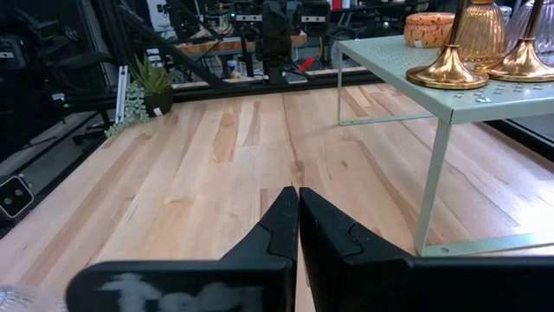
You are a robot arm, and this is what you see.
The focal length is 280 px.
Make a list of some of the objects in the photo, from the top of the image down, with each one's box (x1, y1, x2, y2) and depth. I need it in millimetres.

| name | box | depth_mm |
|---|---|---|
| gold candlestick holder | [406, 0, 488, 89] | 242 |
| gold candlestick holder | [475, 0, 554, 82] | 237 |
| amber glass jar | [457, 0, 506, 62] | 262 |
| orange round container | [403, 12, 454, 48] | 371 |
| green potted plant | [132, 55, 173, 117] | 630 |

